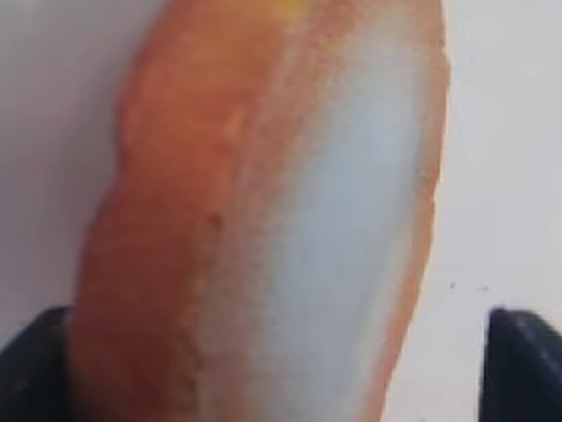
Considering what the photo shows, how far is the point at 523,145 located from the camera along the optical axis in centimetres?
21.1

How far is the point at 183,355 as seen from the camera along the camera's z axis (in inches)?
3.82

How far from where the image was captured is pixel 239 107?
0.097 meters

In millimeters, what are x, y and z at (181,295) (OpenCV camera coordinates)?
(-10, 8, 96)

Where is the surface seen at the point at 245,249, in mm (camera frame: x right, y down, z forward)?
(-4, 4, 100)

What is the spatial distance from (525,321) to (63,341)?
0.173 feet

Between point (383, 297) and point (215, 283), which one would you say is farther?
point (383, 297)

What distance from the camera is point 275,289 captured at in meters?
0.108

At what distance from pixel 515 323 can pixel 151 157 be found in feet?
0.154

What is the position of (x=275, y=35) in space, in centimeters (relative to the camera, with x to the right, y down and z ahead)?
(-0.1, -1.8, 10.0)

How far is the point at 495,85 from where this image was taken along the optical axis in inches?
7.81

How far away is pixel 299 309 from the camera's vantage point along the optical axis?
11.5 cm

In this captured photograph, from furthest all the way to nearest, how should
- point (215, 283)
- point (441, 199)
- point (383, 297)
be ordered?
1. point (441, 199)
2. point (383, 297)
3. point (215, 283)

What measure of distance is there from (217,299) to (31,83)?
0.061 metres

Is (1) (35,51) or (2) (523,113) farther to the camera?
(2) (523,113)

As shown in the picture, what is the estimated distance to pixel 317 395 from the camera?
0.125 m

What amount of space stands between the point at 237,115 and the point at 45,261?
0.227 ft

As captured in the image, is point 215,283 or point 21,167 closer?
point 215,283

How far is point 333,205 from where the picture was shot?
0.382ft

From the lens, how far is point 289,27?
100 millimetres

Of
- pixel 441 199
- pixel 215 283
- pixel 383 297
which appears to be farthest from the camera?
pixel 441 199

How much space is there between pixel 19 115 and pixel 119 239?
53 mm
